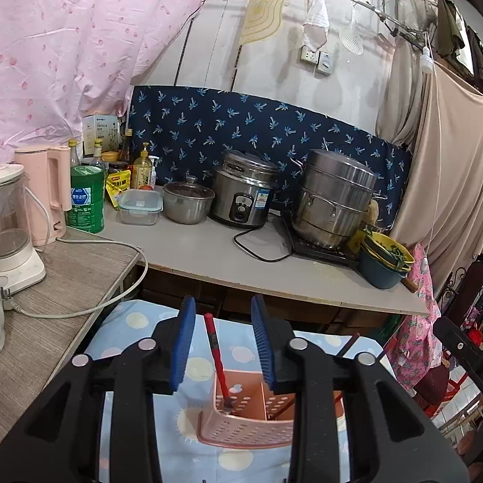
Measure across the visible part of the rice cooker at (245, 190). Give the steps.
Physical span ~ 22.1 cm
Endpoints: (213, 183), (272, 197)
Span in the image = sqrt((272 - 213)**2 + (197 - 183)**2) = 61 px
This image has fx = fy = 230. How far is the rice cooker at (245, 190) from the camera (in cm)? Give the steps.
Depth = focal length * physical span / span in the image = 230 * 22.1 / 61 = 83.3 cm
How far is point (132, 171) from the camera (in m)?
0.865
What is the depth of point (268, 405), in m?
0.257
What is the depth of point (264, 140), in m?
0.937
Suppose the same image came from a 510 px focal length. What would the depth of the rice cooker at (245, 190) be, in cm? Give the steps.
Depth = focal length * physical span / span in the image = 510 * 22.1 / 61 = 184.8 cm
